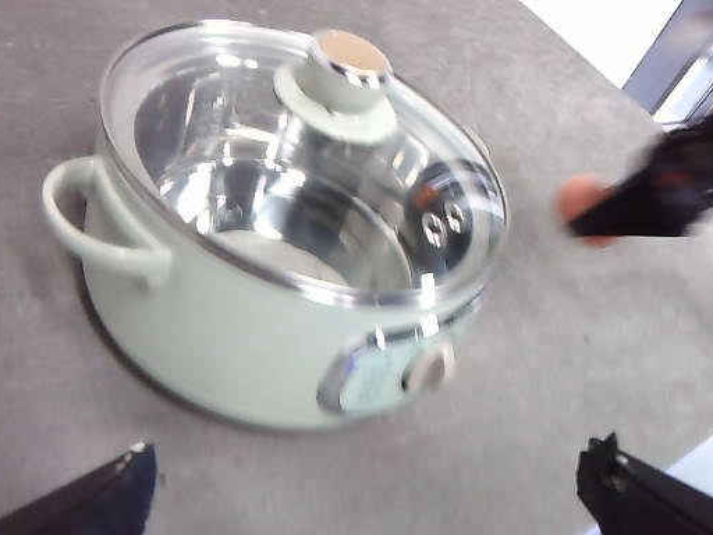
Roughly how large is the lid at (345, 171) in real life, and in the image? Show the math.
True size: about 23.9 cm
Edge pixels: (108, 73), (500, 236)
Size in the image = sqrt((500 - 108)^2 + (236 - 73)^2) = 425 px
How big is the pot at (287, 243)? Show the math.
True size: about 21.6 cm
Edge pixels: (101, 122), (464, 326)
Size in the image = sqrt((464 - 101)^2 + (326 - 122)^2) = 416 px
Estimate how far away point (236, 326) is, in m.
0.314
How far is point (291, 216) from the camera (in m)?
0.459
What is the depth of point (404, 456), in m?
0.429
